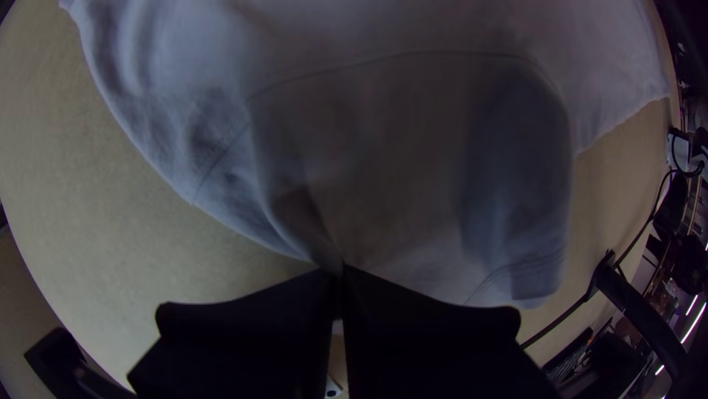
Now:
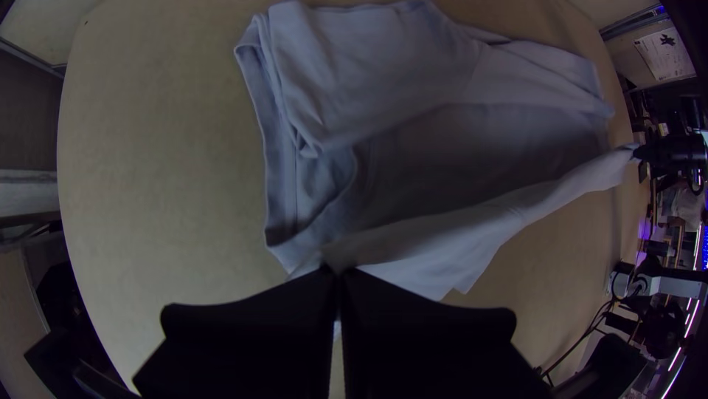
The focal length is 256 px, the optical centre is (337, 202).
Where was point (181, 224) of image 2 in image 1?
[30, 61]
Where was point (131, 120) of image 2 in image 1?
out of view
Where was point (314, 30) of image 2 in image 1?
out of view
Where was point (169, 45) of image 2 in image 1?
out of view
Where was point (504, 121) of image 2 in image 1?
out of view
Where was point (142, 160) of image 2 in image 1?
out of view
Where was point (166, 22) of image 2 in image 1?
out of view
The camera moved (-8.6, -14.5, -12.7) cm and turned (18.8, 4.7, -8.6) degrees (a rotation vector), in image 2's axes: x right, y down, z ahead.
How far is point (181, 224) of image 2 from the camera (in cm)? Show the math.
Match in image 1: (30, 61)
Lens distortion: too large to triangulate
Depth by eye ≈ 19.2 cm
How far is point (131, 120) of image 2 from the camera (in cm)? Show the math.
Match in image 1: out of view, so can't triangulate
Depth by eye ≈ 18.1 cm
